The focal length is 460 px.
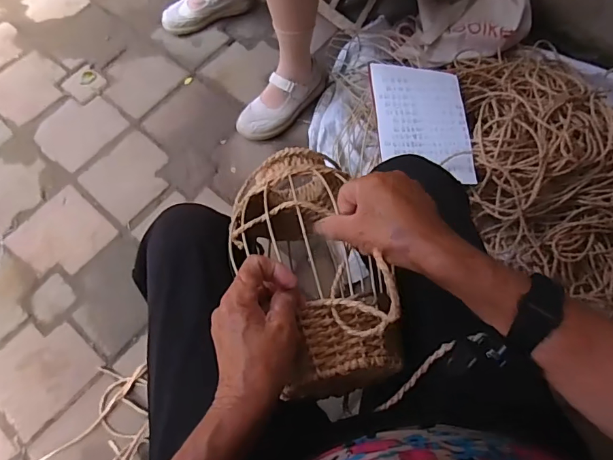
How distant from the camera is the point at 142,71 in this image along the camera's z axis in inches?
48.94

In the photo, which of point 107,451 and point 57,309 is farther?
point 57,309

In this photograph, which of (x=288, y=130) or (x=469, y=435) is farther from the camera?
(x=288, y=130)

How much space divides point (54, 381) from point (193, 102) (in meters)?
0.71

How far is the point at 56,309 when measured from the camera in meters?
0.98

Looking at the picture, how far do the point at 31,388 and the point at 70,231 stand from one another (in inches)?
13.16

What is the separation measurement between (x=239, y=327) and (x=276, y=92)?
2.742 feet

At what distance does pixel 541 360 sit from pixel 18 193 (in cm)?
115.9

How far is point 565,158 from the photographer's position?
33.36 inches

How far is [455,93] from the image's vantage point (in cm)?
94.9

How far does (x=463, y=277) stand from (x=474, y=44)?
3.096ft

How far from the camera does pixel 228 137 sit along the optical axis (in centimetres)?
113.1

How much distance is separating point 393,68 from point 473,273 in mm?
710

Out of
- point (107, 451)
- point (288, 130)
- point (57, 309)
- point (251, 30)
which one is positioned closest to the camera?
point (107, 451)

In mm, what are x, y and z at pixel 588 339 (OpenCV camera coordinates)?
(195, 76, 314)

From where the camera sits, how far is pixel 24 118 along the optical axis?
3.926ft

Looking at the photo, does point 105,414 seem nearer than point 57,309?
Yes

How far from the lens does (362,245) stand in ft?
1.21

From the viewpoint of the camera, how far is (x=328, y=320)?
15.51 inches

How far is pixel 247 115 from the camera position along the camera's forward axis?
1.09 m

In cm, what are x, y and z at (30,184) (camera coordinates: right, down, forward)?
(-65.5, -10.9, 110.8)

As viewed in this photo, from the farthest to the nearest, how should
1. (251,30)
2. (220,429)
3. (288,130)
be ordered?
1. (251,30)
2. (288,130)
3. (220,429)

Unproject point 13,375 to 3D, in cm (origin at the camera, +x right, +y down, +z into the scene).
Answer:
(-57.9, 28.8, 92.3)
